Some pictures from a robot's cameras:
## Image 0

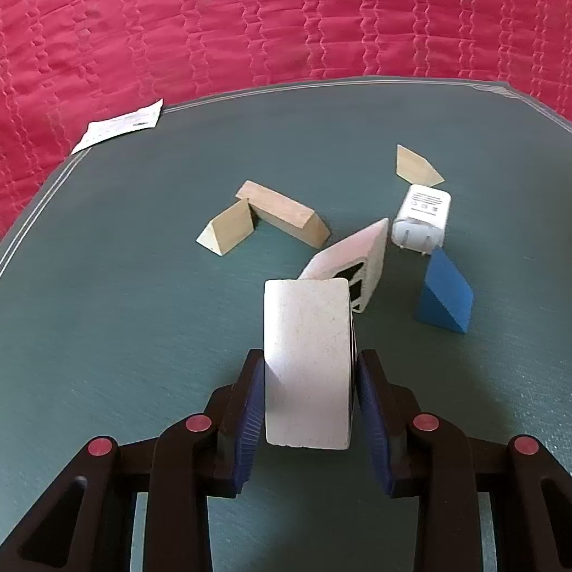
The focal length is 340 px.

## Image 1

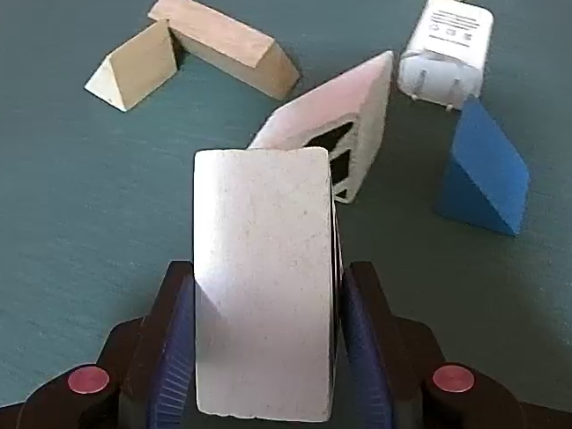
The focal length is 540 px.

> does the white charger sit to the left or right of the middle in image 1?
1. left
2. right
2
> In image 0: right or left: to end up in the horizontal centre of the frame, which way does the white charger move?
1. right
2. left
2
